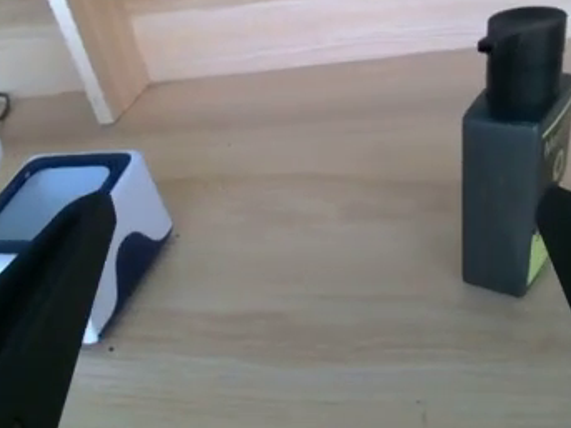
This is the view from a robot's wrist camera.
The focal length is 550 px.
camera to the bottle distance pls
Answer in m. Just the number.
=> 0.231
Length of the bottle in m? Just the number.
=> 0.132
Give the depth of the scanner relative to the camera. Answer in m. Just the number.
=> 0.099
